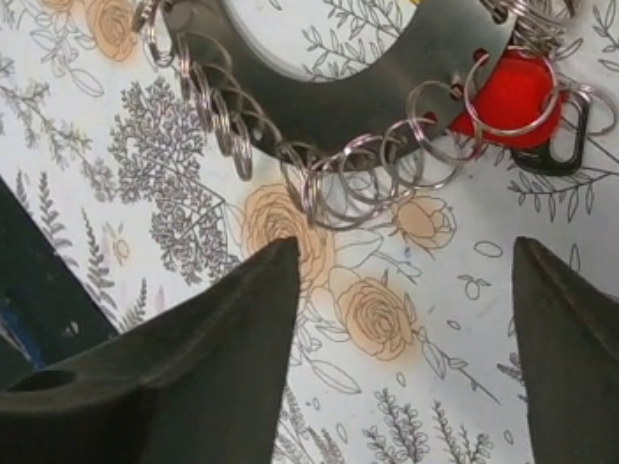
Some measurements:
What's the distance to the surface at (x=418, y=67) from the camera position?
18.2 centimeters, roughly.

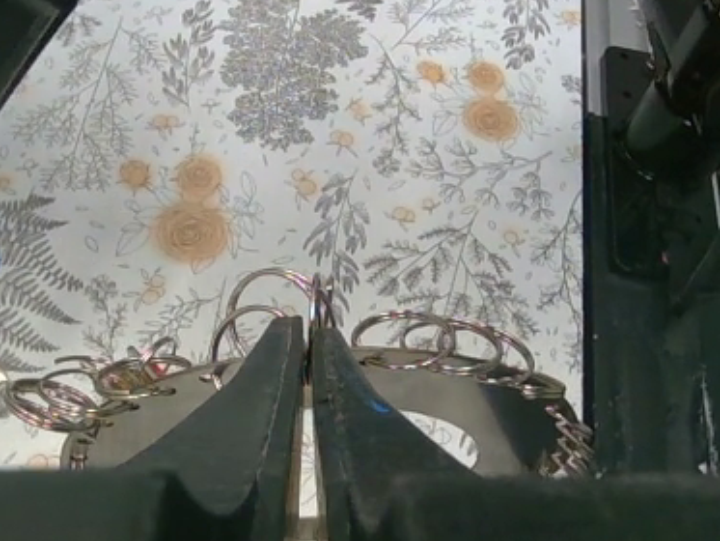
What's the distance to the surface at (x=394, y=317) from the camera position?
42.8 centimeters, roughly.

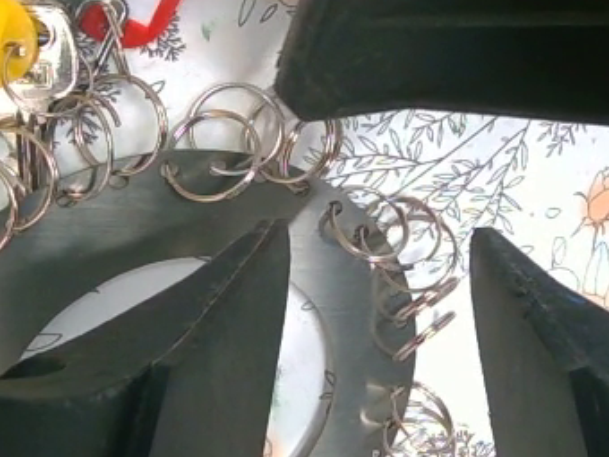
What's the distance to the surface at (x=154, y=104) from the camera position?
16.8 centimeters, roughly.

